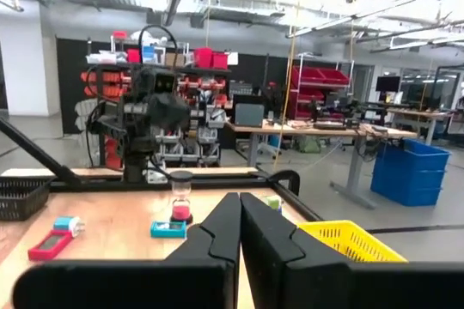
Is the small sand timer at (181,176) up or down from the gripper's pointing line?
Down.

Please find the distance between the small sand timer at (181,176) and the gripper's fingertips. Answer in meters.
0.439 metres.

